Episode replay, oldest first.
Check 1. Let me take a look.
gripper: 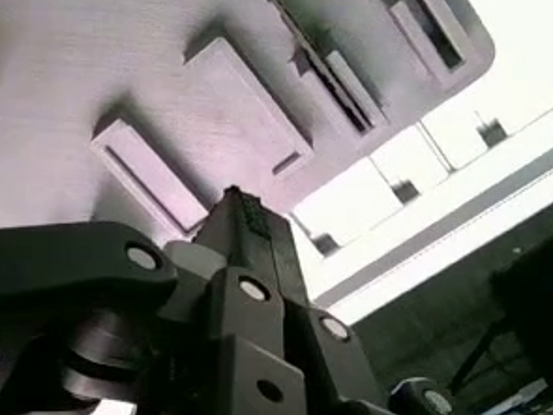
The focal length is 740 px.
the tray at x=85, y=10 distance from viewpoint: 266 mm
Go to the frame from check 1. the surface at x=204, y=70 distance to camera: 270 mm
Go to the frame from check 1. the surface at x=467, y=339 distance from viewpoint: 1367 mm
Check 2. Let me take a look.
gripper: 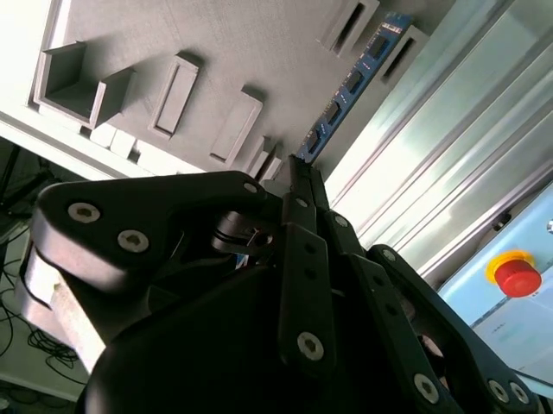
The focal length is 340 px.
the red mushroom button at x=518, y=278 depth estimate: 256 mm
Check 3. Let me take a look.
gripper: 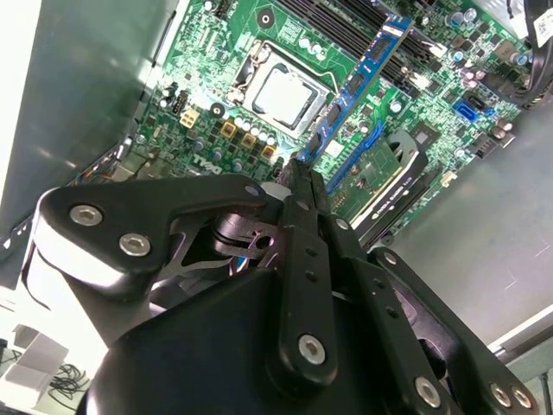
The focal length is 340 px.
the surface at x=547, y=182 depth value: 209 mm
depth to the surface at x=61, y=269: 70 mm
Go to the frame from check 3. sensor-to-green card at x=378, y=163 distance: 234 mm
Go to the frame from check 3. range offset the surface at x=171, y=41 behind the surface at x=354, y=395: 175 mm
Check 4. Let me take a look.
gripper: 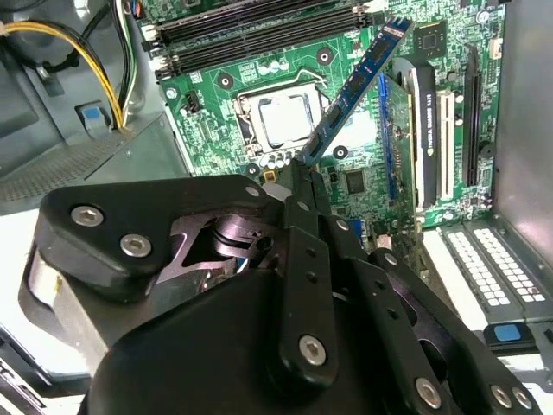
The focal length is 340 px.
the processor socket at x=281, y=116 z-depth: 262 mm
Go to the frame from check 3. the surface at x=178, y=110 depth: 260 mm
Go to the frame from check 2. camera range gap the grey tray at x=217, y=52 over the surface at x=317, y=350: 157 mm
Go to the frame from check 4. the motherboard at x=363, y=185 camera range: 292 mm
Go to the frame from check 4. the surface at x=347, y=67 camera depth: 245 mm
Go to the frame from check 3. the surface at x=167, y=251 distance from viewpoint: 76 mm
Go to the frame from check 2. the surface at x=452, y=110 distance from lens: 243 mm
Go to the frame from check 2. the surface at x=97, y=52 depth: 227 mm
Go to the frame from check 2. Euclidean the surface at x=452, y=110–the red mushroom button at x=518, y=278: 136 mm
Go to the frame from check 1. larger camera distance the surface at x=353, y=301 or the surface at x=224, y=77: the surface at x=353, y=301
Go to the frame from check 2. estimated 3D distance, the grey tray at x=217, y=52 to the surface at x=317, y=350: 208 mm
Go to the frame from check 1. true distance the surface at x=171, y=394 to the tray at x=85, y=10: 197 mm
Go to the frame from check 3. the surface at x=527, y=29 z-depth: 173 mm
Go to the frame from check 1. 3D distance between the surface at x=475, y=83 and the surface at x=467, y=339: 1140 mm
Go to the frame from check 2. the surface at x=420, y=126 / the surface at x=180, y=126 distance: 176 mm
